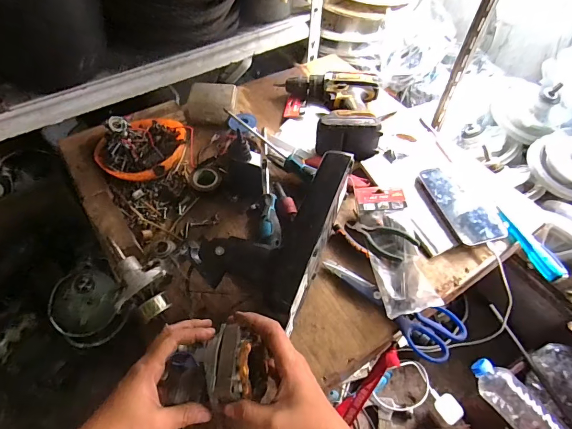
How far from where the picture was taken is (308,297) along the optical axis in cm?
52.8

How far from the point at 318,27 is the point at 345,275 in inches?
24.76

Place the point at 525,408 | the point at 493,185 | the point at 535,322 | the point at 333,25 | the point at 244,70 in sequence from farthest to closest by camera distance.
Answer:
1. the point at 333,25
2. the point at 244,70
3. the point at 535,322
4. the point at 493,185
5. the point at 525,408

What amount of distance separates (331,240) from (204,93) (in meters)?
0.384

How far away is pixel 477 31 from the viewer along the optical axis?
59.9cm

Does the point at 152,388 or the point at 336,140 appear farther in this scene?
the point at 336,140

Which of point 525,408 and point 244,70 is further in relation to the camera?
point 244,70

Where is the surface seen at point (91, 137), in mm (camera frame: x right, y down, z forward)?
(-346, -137, 648)

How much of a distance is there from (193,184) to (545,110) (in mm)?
728

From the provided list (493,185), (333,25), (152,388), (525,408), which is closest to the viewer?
(152,388)

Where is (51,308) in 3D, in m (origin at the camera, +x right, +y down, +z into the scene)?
(-0.396, 0.158, 0.616)

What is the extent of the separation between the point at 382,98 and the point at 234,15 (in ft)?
1.201

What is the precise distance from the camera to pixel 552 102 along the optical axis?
0.749 meters

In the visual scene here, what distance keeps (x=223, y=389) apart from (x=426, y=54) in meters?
0.892

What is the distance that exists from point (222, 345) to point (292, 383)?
0.274 feet

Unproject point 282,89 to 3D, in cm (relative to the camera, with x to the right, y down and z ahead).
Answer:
(-0.7, -27.6, 80.2)

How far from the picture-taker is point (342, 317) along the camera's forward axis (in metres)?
0.514

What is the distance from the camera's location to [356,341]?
19.53 inches

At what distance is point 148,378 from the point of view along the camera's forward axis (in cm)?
35.1

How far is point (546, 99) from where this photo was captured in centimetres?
75.9

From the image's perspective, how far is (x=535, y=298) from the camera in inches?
28.94

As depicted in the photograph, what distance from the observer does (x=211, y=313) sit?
51.8cm
